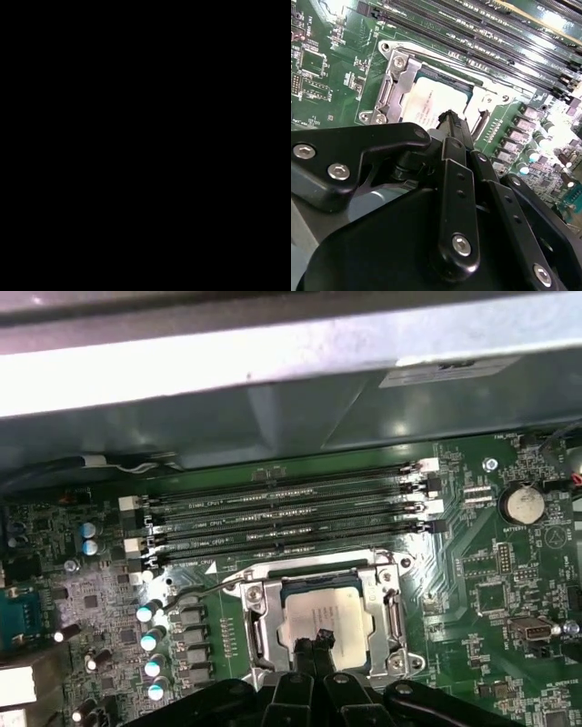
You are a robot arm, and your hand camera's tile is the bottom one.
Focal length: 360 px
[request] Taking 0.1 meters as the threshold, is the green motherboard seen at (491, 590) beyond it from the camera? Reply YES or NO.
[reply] YES
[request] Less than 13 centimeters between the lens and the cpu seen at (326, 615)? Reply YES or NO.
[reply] NO
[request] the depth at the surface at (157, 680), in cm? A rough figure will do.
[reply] 19 centimeters
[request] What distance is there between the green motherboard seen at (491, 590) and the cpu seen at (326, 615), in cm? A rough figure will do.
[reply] 9 centimeters
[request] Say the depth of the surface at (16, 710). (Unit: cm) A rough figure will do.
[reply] 16 centimeters
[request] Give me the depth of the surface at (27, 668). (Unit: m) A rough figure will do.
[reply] 0.16 meters
